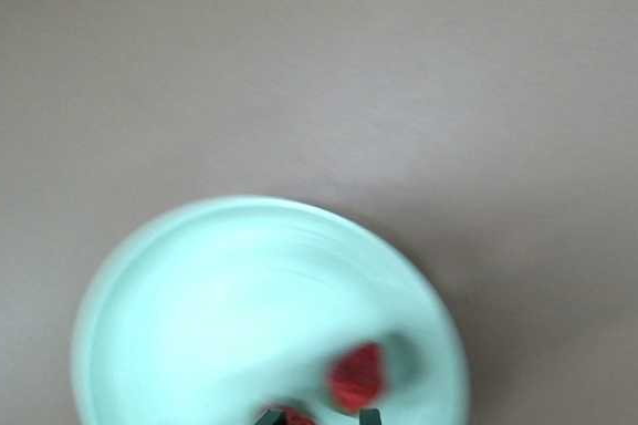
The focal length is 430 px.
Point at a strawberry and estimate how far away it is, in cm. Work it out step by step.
Location: (355, 379)
Endpoints: (330, 397), (381, 363)
Size in pixels = √((381 - 330)² + (397 - 363)²) = 61 px
Actual size ≈ 3.0 cm
Depth = focal length · actual size / size in pixels = 430 · 3.0 / 61 = 21.1 cm
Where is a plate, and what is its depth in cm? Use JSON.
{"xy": [220, 314], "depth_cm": 22.9}
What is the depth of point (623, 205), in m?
0.21
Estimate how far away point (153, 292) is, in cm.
22.4
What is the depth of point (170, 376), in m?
0.24
